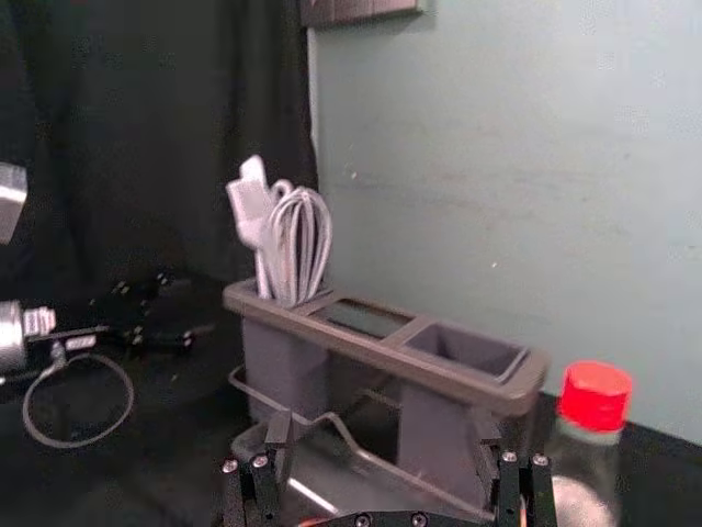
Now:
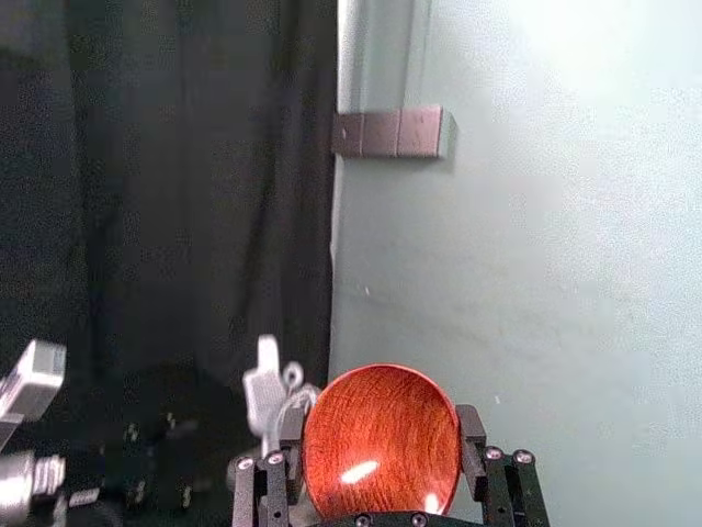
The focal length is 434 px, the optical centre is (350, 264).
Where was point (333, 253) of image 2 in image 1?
[315, 141]
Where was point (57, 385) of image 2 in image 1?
[20, 201]
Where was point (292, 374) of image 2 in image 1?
[280, 191]
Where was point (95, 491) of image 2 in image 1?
[92, 336]
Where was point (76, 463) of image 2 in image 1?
[66, 314]
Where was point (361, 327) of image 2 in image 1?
[351, 214]
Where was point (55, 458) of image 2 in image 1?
[43, 309]
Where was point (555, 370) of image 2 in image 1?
[550, 226]
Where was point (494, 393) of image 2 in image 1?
[489, 259]
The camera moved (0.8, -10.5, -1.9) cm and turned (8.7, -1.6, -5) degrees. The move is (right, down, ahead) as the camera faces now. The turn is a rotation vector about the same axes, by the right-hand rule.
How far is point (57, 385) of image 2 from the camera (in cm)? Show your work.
In image 1: (20, 201)
Lens distortion: small
Corrected for the turn = (20, 201) rotated by (-8.7, 1.6, 5) degrees = (47, 241)
Disparity in y = 241 − 385 = -144 px
Pixels from centre = 241 − 264 = -23 px
Depth = (focal length × move down − pixels from centre × move ahead) / disparity = (434 × (-10.5) − (-23) × (-1.9)) / (-144) = (-4557 − 43.7) / (-144) = -4600.7 / (-144) = 31.9 cm
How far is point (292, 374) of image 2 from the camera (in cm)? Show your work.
In image 1: (280, 191)
Lens distortion: small
Corrected for the turn = (280, 191) rotated by (-8.7, 1.6, 5) degrees = (297, 252)
Disparity in y = 252 − 374 = -122 px
Pixels from centre = 252 − 264 = -12 px
Depth = (focal length × move down − pixels from centre × move ahead) / disparity = (434 × (-10.5) − (-12) × (-1.9)) / (-122) = (-4557 − 22.8) / (-122) = -4579.8 / (-122) = 37.5 cm
